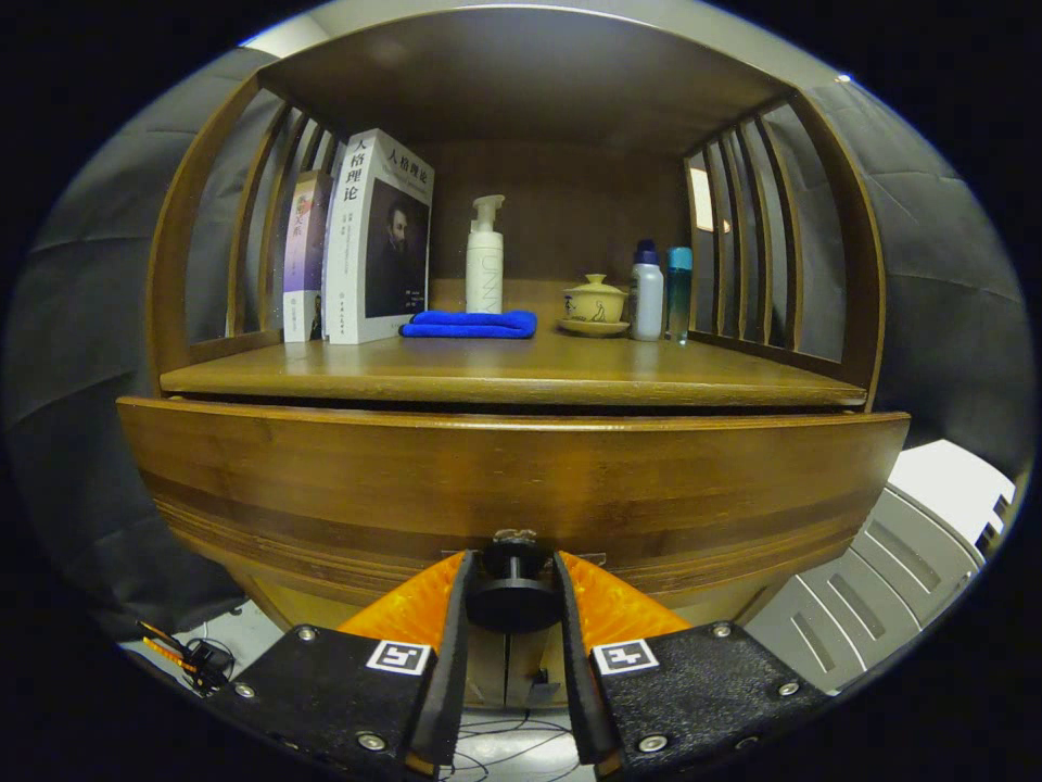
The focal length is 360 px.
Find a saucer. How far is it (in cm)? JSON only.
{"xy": [596, 329], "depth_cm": 38.2}
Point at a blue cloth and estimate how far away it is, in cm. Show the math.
Location: (432, 324)
Edge pixels: (406, 324), (536, 324)
Size in pixels = 536 - 406 = 130 px
True size: about 13.6 cm
Distance = focal length * true size / size in pixels = 360 * 13.6 / 130 = 37.7 cm
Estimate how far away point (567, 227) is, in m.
0.458
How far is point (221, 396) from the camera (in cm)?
17.3
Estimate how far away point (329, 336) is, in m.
0.313
